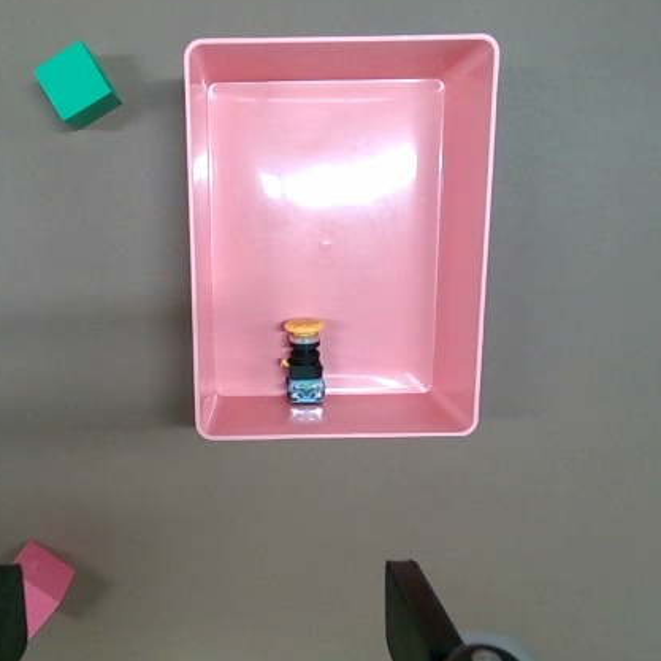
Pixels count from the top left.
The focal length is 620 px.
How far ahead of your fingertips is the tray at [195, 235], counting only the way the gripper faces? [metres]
0.358 metres

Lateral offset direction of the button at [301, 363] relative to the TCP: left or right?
right

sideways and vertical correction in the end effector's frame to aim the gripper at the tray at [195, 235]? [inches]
left by 1.1 inches and up by 4.4 inches

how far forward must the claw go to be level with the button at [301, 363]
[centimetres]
42.3 centimetres

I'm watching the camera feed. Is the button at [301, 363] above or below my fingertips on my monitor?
above

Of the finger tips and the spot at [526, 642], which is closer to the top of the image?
the finger tips

